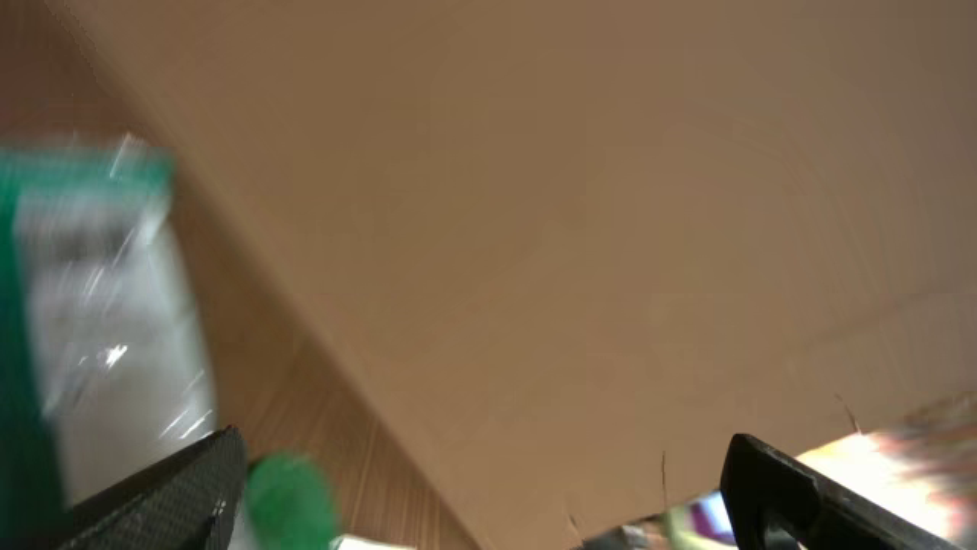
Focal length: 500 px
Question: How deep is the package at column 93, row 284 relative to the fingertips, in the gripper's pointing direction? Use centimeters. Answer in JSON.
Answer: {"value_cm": 17.7}

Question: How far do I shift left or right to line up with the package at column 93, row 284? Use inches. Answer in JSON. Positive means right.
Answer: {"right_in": -8.8}

